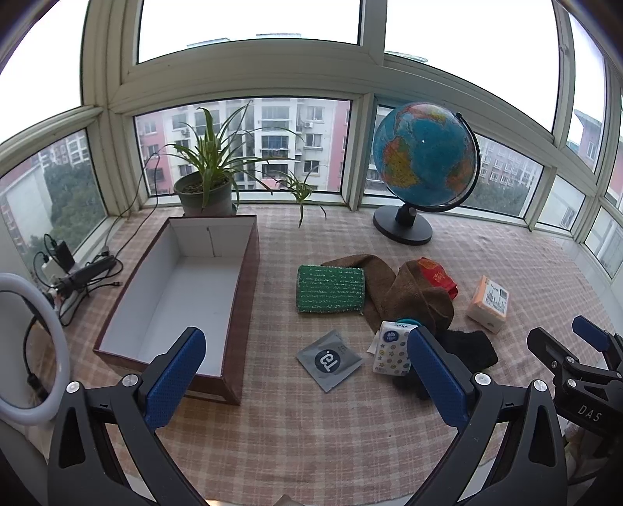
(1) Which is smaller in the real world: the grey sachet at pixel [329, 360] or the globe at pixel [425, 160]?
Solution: grey sachet
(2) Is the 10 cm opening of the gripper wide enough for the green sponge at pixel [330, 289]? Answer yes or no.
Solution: Yes
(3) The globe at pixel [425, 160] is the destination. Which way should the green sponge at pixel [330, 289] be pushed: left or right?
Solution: right
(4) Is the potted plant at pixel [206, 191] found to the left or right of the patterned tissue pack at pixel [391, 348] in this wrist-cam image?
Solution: left
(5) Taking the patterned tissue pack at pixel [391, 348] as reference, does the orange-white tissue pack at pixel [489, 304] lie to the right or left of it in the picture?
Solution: right
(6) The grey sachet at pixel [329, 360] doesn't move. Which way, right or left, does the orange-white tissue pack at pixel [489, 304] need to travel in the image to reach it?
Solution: left
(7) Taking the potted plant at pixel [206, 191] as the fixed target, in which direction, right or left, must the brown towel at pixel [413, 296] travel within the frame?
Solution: left
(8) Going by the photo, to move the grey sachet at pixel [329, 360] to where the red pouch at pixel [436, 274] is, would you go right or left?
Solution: right
